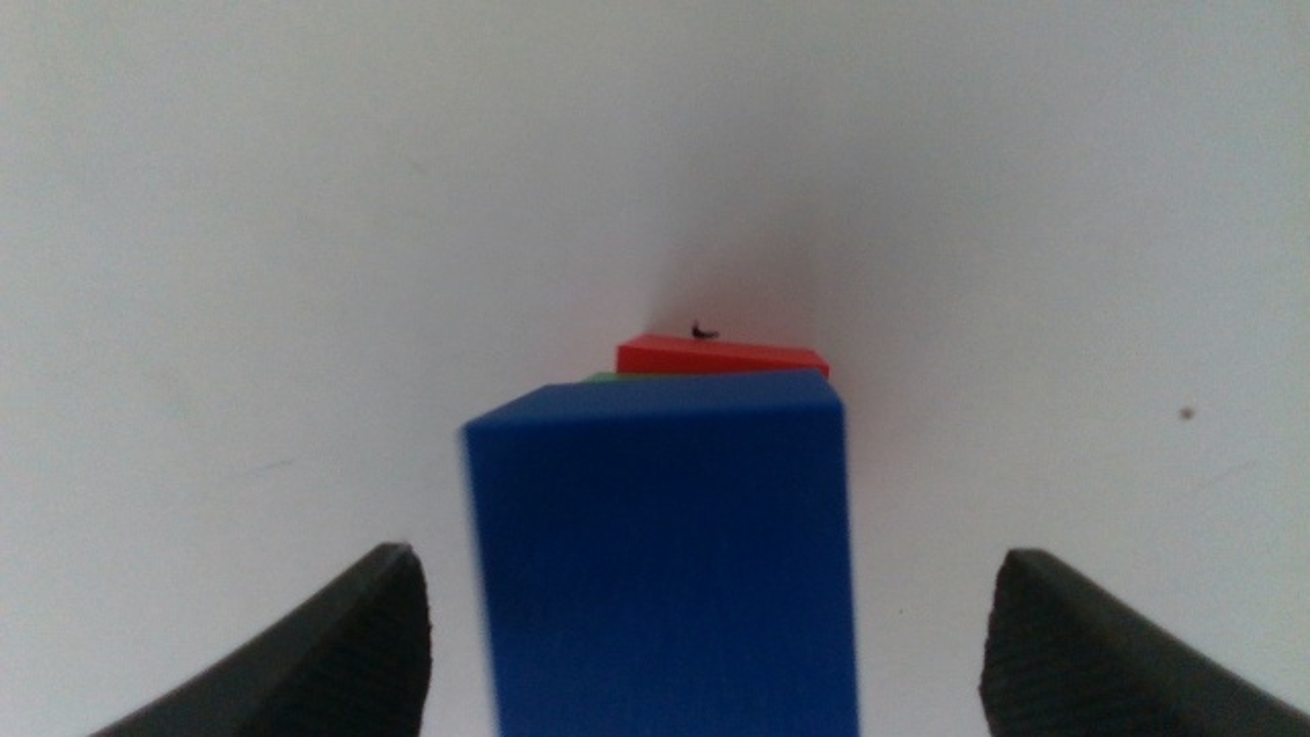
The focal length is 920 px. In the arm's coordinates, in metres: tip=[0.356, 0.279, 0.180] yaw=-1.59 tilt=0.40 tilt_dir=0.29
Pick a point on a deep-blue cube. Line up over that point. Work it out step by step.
Deep-blue cube: at (662, 484)
Where the gripper would land: (710, 587)
Error right in the picture ≈ -0.007 m
Error up in the picture ≈ 0.016 m
Picture right, in the arm's axes = (cos(yaw), sin(yaw)) = (cos(-1.59), sin(-1.59)) = (-0.019, -1.000)
Picture up, in the arm's axes = (-sin(yaw), cos(yaw)) = (1.000, -0.019)
Move = error right × picture right + error up × picture up = -0.007 × (-0.019, -1.000) + 0.016 × (1.000, -0.019) = (0.016, 0.007) m
New position = tip + move = (0.356, 0.279) + (0.016, 0.007) = (0.372, 0.286) m
Distance to move = √(0.016² + 0.007²) = 0.017 m
Already lined up (within 0.02 m)? 0.017 < 0.02, so yes
